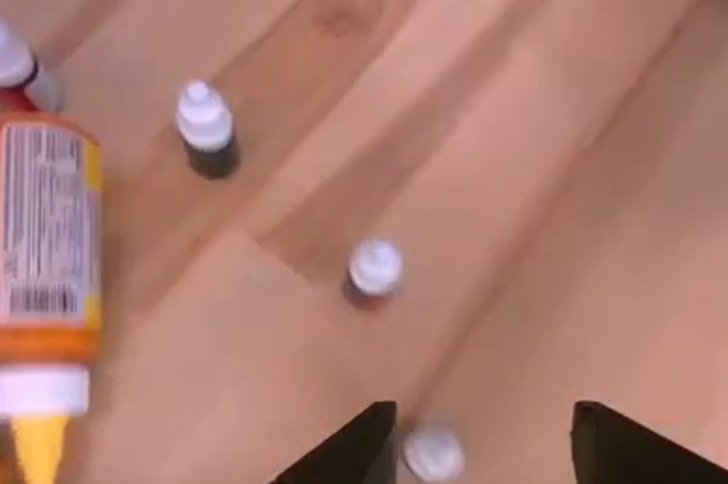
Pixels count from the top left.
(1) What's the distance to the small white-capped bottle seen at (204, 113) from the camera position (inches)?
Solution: 7.8 inches
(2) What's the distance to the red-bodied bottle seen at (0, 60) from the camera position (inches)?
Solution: 7.5 inches
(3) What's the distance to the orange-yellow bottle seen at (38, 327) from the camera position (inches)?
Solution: 7.1 inches
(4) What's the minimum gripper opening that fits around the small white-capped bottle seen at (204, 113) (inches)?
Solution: 0.7 inches
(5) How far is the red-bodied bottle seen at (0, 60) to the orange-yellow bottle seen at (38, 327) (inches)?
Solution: 3.4 inches
